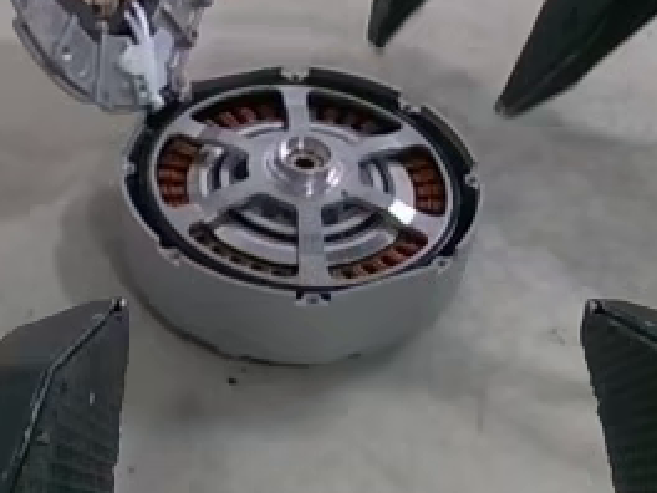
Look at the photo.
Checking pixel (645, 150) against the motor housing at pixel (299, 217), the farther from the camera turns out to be pixel (645, 150).
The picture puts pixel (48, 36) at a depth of 20.6 centimeters.
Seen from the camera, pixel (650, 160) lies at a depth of 31.1 centimeters.
